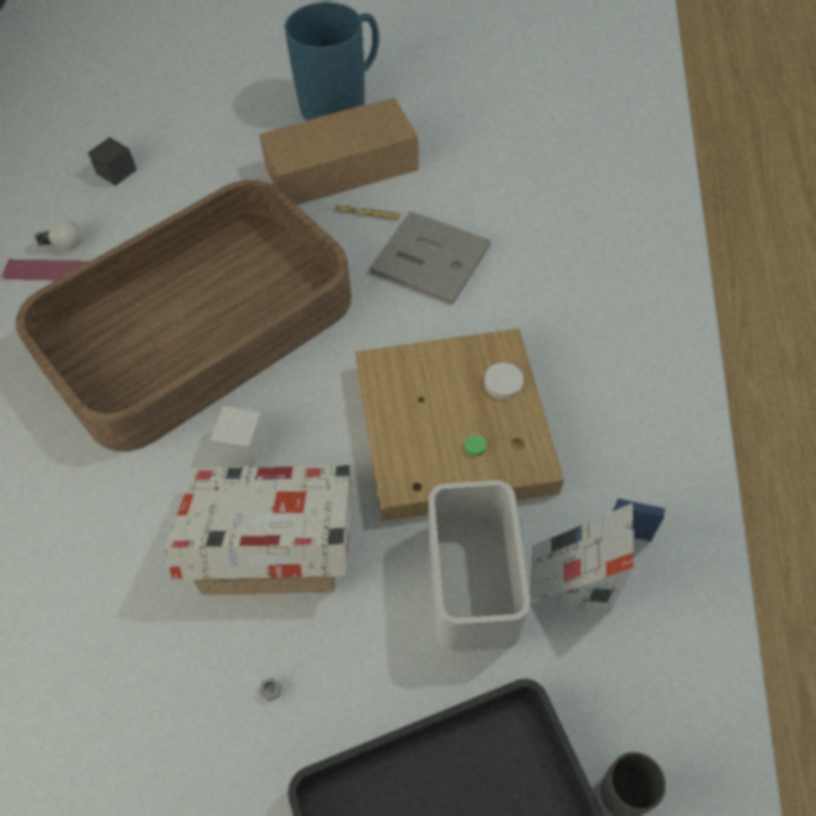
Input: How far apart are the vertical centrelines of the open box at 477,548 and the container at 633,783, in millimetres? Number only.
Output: 207
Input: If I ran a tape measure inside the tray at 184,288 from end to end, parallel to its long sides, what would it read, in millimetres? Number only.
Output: 299
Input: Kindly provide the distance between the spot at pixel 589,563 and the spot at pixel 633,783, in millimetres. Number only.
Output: 171
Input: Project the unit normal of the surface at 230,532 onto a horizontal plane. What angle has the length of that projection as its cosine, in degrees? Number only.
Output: 64
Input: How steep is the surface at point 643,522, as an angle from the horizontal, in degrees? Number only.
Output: 90
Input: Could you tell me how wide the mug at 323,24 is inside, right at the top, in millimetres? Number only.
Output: 87
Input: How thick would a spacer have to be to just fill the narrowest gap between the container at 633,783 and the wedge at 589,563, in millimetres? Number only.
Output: 125
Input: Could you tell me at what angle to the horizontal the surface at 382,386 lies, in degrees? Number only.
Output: 0
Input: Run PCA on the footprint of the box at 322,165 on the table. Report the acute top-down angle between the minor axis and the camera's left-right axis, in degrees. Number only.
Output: 70
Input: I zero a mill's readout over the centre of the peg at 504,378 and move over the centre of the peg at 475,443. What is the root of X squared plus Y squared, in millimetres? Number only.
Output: 79
